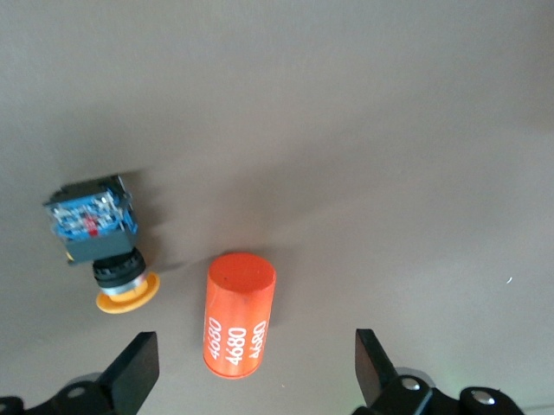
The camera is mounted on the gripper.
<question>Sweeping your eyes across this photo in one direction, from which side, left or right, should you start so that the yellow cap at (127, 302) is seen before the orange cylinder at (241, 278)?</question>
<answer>left</answer>
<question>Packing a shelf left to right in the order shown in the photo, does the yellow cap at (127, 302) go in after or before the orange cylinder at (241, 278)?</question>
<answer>before</answer>
